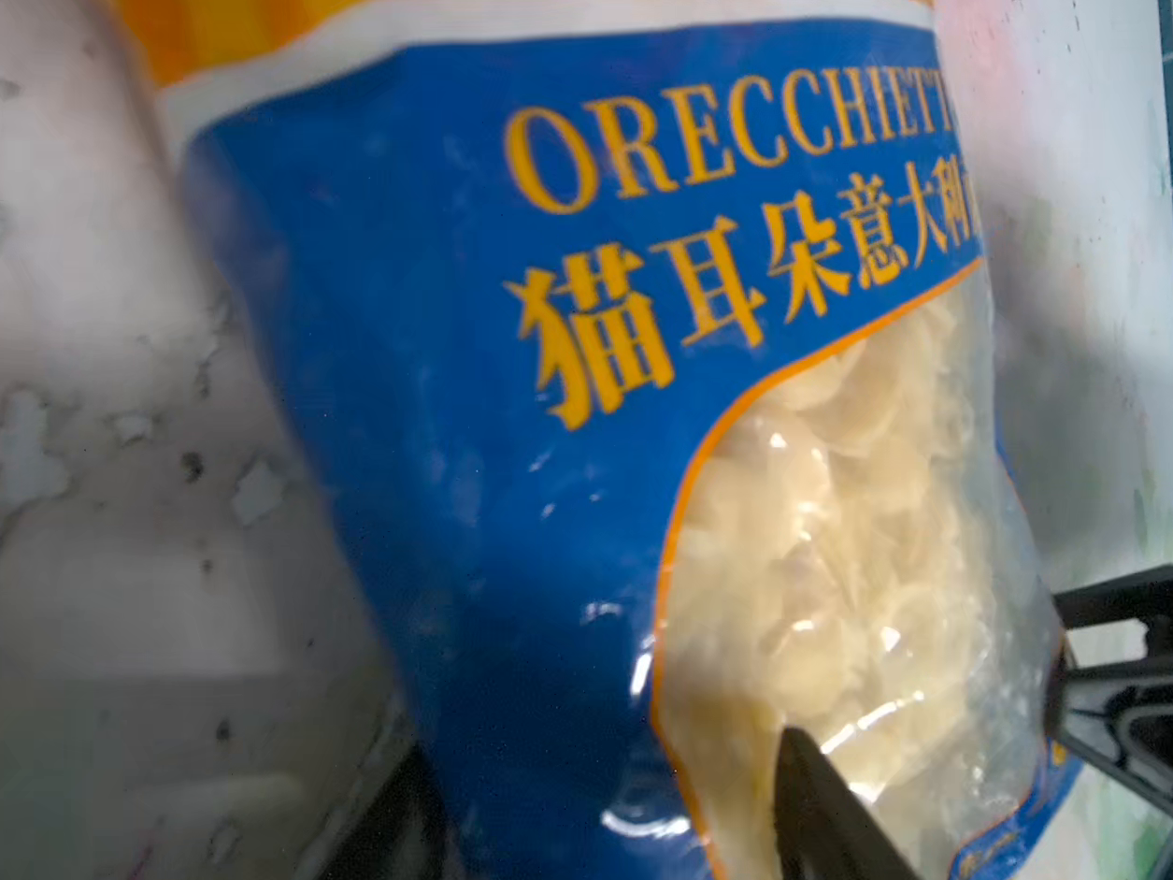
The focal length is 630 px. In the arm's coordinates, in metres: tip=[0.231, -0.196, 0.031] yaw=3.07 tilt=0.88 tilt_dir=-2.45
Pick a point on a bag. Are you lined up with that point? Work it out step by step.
Bag: at (511, 364)
Going straight down, the gripper lands at: (602, 760)
Error right in the image ≈ -0.024 m
Error up in the image ≈ 0.051 m
Image right, in the arm's axes = (cos(yaw), sin(yaw)) = (cos(3.07), sin(3.07)) = (-0.997, 0.072)
Image up, in the arm's axes = (-sin(yaw), cos(yaw)) = (-0.072, -0.997)
Move = error right * image right + error up * image up = -0.024 * (-0.997, 0.072) + 0.051 * (-0.072, -0.997) = (0.020, -0.053) m
New position = tip + move = (0.231, -0.196) + (0.020, -0.053) = (0.251, -0.249) m
Length of the move = sqrt(0.020^2 + (-0.053)^2) = 0.057 m
Lined up (within 0.02 m)? 0.057 >= 0.02, so no
